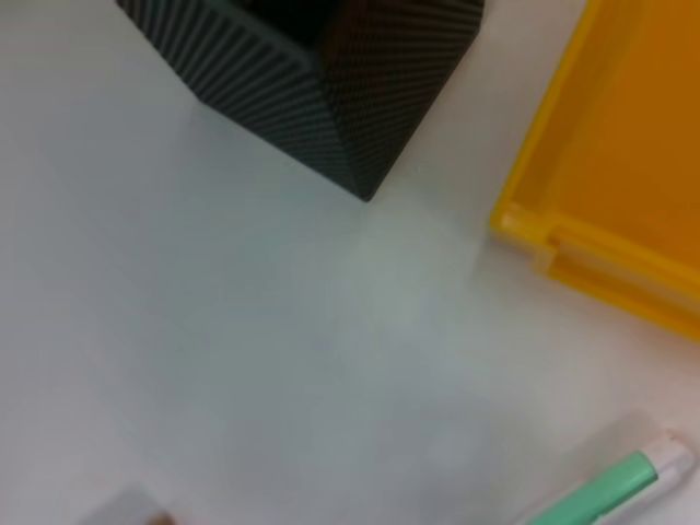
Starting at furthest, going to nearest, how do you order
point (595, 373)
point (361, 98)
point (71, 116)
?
point (71, 116) > point (595, 373) > point (361, 98)

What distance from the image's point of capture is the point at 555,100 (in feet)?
0.406

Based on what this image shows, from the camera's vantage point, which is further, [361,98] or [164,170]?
[164,170]

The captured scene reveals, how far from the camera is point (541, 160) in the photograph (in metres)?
0.140

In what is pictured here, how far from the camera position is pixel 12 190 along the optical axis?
0.762ft

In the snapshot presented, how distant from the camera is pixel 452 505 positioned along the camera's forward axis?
20.4 cm

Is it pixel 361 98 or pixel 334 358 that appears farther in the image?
pixel 334 358

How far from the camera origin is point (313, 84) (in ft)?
0.423

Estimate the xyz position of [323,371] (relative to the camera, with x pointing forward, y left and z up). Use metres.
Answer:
(0.213, 0.011, -0.035)

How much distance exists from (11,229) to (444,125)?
0.152 m

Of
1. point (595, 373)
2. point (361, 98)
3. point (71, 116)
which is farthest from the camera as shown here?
point (71, 116)

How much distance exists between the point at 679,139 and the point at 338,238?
10.9 centimetres

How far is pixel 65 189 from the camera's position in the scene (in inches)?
9.07

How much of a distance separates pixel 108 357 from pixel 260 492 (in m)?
0.067

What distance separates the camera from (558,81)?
121 millimetres

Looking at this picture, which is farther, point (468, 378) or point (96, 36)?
point (96, 36)

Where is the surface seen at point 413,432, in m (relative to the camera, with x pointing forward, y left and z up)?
(0.208, -0.018, -0.053)

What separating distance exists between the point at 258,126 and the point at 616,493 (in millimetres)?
151

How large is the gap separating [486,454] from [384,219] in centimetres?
8.1

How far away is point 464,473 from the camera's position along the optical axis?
0.671ft

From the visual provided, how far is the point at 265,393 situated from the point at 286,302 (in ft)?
0.098

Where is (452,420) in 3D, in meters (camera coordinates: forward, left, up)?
(0.207, -0.030, -0.049)

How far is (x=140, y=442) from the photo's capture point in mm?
215
